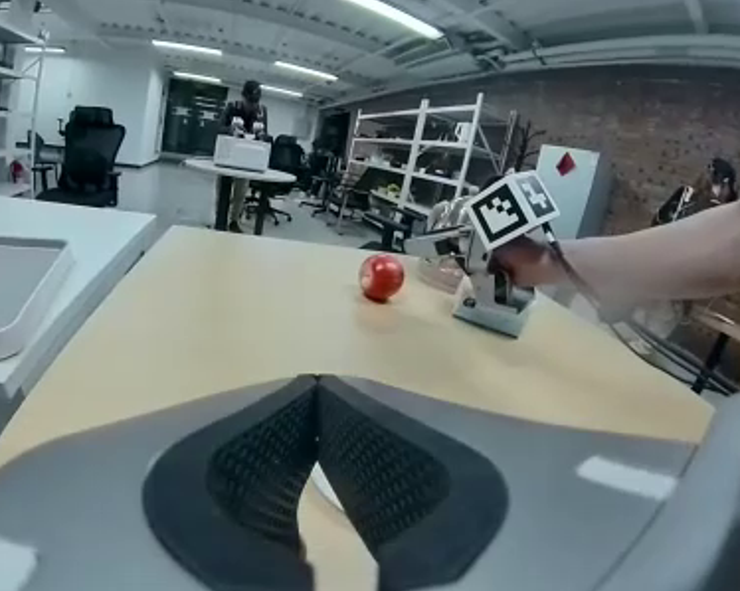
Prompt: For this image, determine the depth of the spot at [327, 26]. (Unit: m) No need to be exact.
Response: roughly 3.1 metres

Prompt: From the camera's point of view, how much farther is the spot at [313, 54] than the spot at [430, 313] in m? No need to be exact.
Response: roughly 3.5 metres

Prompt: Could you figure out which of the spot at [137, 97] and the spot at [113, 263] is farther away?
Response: the spot at [137, 97]

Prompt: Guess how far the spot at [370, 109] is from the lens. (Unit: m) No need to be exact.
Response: roughly 4.9 metres

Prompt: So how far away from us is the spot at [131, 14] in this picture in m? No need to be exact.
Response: roughly 2.3 metres

